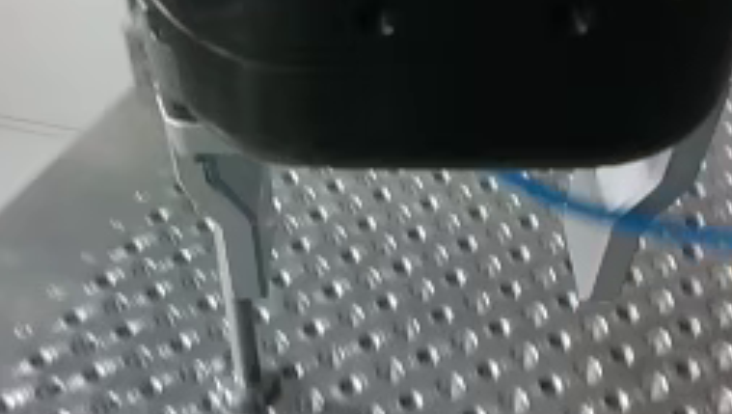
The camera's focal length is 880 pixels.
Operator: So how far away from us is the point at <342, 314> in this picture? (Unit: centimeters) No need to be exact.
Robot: 30 centimeters from the camera.
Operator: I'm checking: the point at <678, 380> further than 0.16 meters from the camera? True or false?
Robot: true
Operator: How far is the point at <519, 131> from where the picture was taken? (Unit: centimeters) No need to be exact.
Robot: Depth: 9 centimeters.
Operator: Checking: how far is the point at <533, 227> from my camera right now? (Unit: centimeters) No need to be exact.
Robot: 34 centimeters, roughly.
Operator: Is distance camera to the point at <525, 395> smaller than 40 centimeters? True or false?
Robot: true
